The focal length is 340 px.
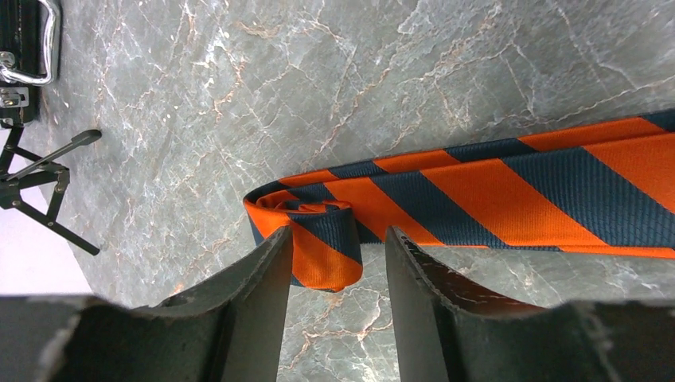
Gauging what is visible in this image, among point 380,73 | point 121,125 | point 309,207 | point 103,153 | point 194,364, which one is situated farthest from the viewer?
point 103,153

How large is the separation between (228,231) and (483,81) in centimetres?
19.4

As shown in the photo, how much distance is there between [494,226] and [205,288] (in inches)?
3.96

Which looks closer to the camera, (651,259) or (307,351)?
(651,259)

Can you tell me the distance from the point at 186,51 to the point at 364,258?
167 mm

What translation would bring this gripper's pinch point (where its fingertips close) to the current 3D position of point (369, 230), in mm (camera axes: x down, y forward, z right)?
(0, 14, 15)

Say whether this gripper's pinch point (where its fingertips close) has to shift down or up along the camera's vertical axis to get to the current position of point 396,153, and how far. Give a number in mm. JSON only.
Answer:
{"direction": "up", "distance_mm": 36}

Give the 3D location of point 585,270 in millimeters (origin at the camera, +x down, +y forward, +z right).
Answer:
(29, 125, 89)

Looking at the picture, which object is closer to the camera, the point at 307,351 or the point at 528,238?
the point at 528,238

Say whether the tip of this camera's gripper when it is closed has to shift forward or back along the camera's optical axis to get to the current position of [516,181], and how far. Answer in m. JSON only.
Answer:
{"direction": "back", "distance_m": 0.031}

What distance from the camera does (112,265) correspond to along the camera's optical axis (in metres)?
0.415

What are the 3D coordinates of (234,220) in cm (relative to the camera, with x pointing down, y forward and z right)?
(2.0, 24.0, -7.6)

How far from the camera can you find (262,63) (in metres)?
0.181

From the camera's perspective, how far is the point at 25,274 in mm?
505

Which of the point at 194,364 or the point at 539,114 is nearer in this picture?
the point at 194,364

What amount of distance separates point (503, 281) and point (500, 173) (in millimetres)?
51

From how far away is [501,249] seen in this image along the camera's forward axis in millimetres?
140

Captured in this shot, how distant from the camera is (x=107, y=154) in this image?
32.5 cm

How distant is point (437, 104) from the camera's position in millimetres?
137

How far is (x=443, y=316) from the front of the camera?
0.064m

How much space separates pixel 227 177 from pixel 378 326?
0.134 m

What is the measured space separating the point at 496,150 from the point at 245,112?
0.457ft

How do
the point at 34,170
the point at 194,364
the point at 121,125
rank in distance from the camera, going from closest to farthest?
1. the point at 194,364
2. the point at 121,125
3. the point at 34,170

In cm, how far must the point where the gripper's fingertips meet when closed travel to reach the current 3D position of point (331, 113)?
5.9

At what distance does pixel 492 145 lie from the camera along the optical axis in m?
0.125

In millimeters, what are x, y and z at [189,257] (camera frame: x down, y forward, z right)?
(56, 296, -133)

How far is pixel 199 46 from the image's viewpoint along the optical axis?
0.674 ft
